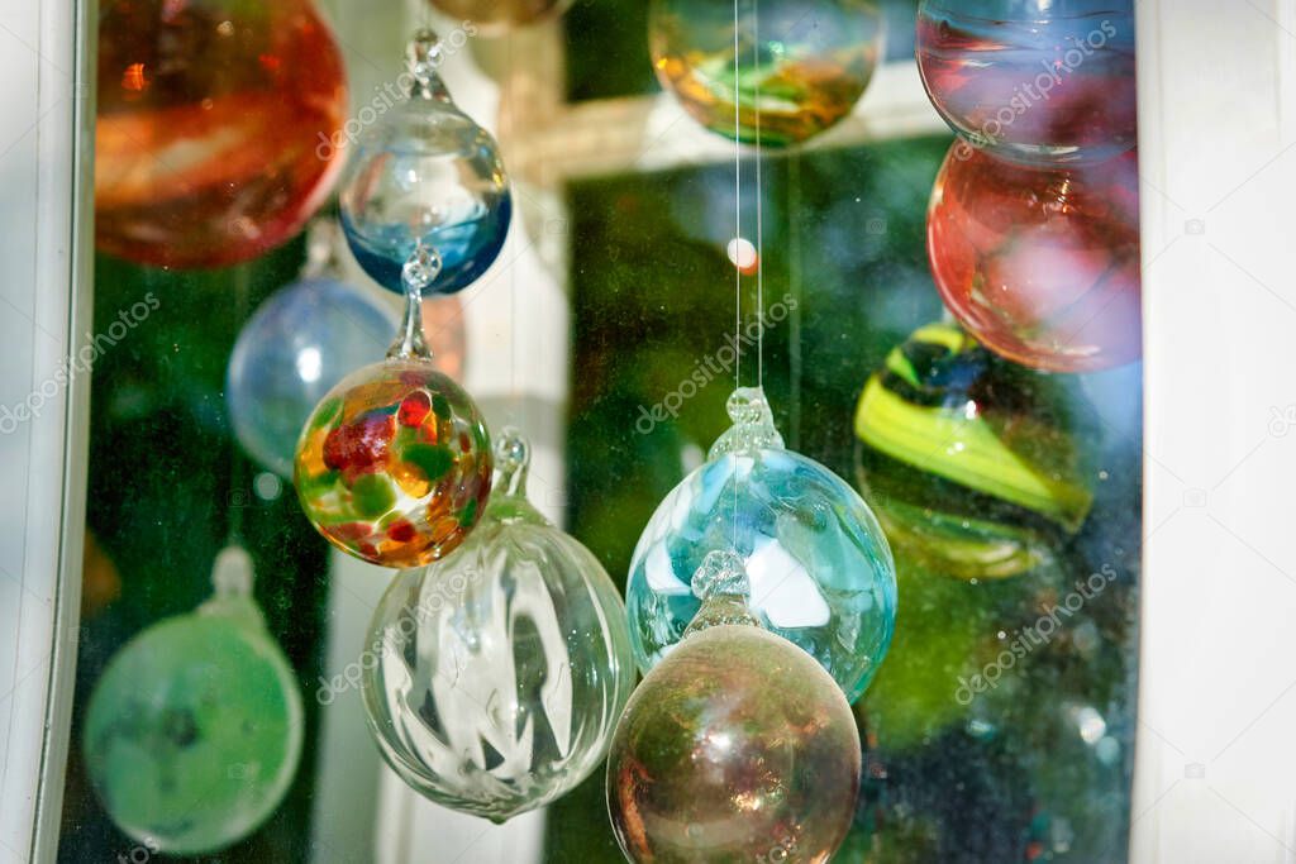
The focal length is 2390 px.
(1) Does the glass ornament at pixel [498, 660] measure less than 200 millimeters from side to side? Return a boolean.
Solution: True
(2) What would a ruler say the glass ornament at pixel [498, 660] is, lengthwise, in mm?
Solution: 112
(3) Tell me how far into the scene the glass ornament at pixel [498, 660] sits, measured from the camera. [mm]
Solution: 714
